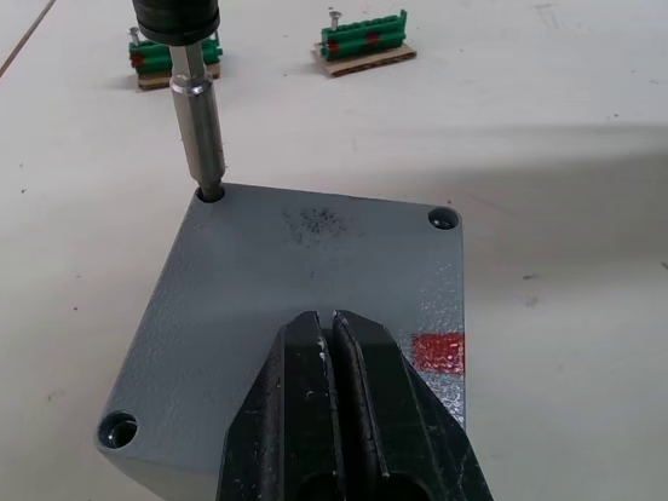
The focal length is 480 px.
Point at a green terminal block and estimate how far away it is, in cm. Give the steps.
Location: (366, 36)
Edges: (320, 47), (404, 27)
Apparent span = √((404 − 320)² + (47 − 27)²) = 86 px
Physical span ≈ 4.7 cm
Depth = focal length × physical span / apparent span = 480 × 4.7 / 86 = 26.2 cm
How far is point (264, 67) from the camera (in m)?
0.26
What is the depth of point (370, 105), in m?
0.24
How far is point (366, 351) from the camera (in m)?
0.08
